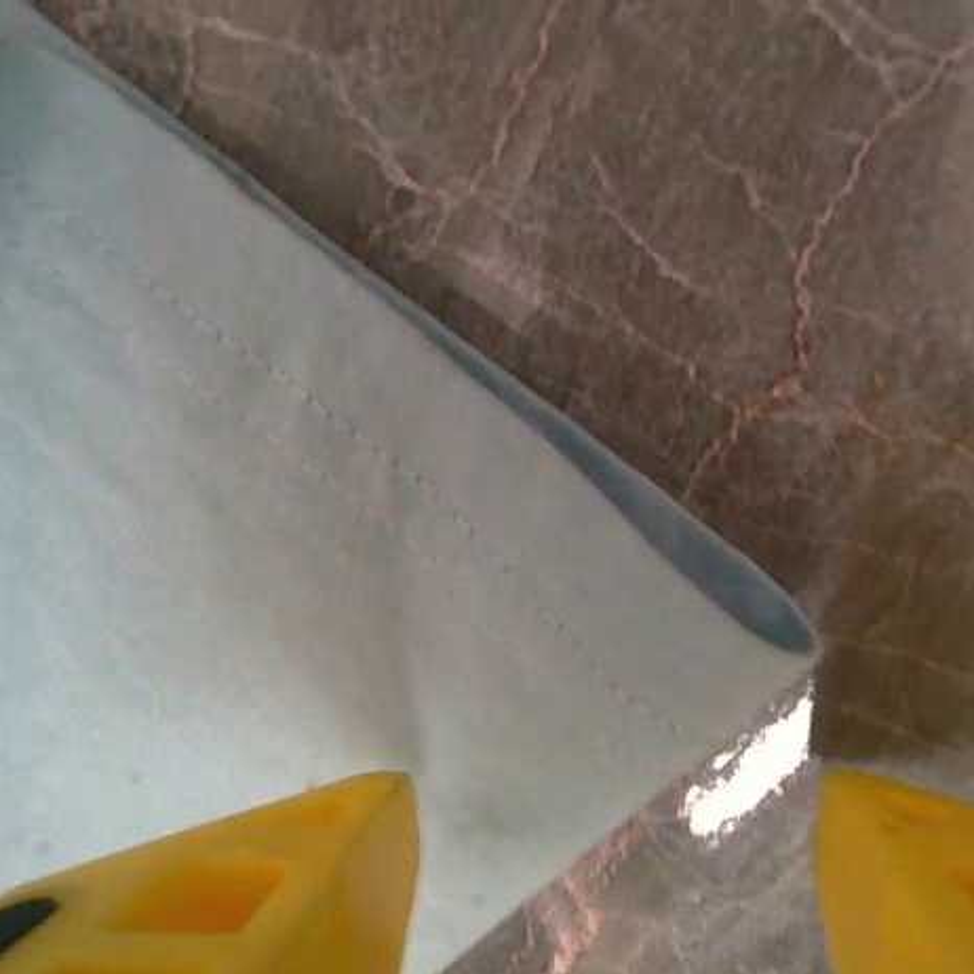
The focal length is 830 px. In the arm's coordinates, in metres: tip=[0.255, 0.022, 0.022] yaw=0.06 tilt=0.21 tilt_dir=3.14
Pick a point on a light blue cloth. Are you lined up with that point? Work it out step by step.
Light blue cloth: pixel (264, 547)
Spot straight below the gripper: (623, 784)
Gap right in the image ≈ -0.040 m
Gap up in the image ≈ 0.027 m
Image right, in the arm's axes = (cos(yaw), sin(yaw)) = (cos(0.06), sin(0.06)) = (0.998, 0.060)
Image up, in the arm's axes = (-sin(yaw), cos(yaw)) = (-0.060, 0.998)
Move = gap right × image right + gap up × image up = -0.040 × (0.998, 0.060) + 0.027 × (-0.060, 0.998) = (-0.042, 0.025) m
Goal = tip + move = (0.255, 0.022) + (-0.042, 0.025) = (0.213, 0.047) m
Length of the move = √((-0.042)² + 0.025²) = 0.049 m
Lined up (within 0.02 m)? 0.049 ≥ 0.02, so no
